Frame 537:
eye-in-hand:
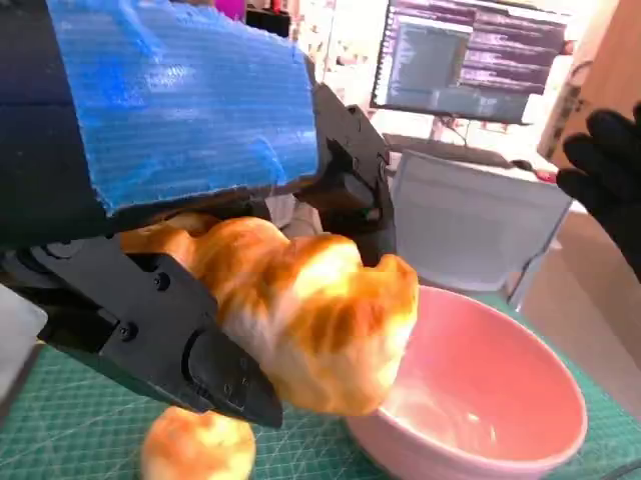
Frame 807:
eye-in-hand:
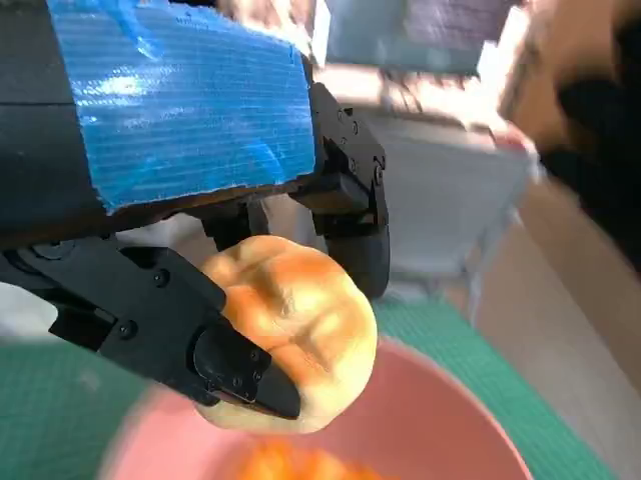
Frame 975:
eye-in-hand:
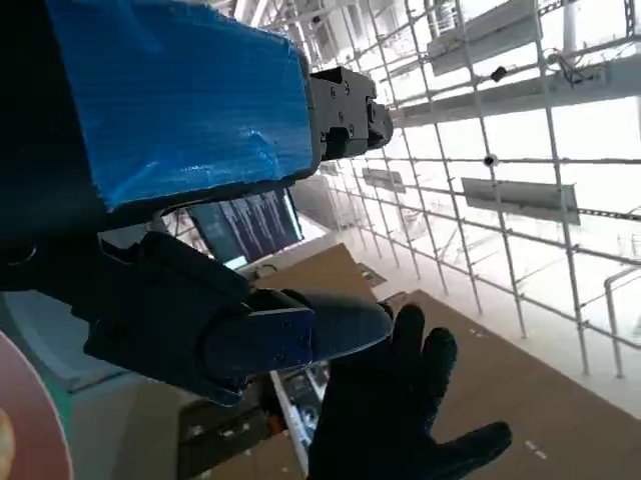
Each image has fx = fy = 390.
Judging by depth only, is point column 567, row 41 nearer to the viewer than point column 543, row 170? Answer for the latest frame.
yes

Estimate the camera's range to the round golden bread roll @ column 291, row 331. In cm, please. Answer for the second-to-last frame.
The photo places the round golden bread roll @ column 291, row 331 at a depth of 13cm.

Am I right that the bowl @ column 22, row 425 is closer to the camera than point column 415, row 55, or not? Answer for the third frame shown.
yes

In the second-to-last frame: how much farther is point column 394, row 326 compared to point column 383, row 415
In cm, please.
Seen from the camera, point column 394, row 326 lies further off than point column 383, row 415 by about 15cm.

